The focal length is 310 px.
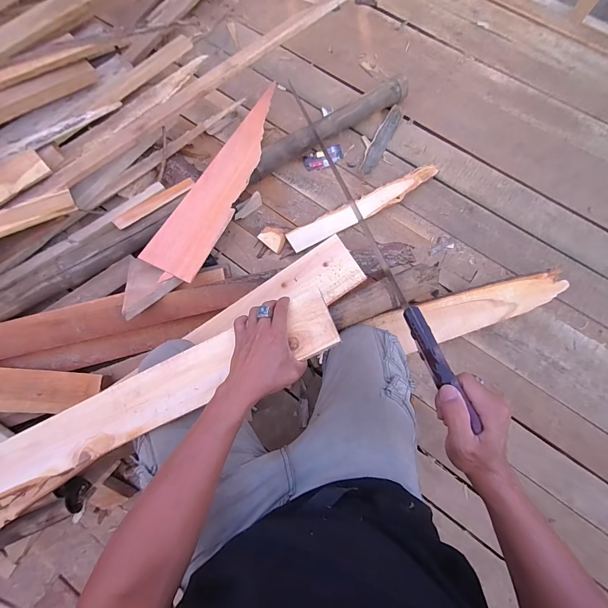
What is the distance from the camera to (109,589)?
0.267 meters

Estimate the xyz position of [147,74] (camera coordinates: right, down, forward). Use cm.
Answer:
(-43.6, -63.8, 87.4)

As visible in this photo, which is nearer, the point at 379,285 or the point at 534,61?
the point at 379,285

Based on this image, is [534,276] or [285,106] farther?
[285,106]

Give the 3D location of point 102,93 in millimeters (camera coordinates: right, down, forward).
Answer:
(-544, -568, 848)

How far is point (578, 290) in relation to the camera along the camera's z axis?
2.611ft

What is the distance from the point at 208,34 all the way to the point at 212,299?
3.042ft

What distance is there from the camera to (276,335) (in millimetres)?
422

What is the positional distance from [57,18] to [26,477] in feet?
3.404

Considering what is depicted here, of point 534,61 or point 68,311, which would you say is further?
point 534,61

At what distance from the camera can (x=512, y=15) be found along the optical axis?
1027mm

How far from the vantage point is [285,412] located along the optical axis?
74.8 centimetres

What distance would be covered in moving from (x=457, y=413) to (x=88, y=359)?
0.767 meters

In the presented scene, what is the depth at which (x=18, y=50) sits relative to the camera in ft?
2.484

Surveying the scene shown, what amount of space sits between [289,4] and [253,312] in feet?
3.922

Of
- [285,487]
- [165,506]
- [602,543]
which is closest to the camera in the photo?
[165,506]

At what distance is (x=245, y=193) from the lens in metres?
0.854

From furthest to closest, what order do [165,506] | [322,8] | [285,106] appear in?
1. [285,106]
2. [322,8]
3. [165,506]

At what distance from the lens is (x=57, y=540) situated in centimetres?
67.8

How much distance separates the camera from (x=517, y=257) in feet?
2.707

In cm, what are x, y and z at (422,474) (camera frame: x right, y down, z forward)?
(27.4, 39.5, 72.7)

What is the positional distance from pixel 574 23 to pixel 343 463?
1486mm

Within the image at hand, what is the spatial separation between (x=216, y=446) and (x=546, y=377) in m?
0.784
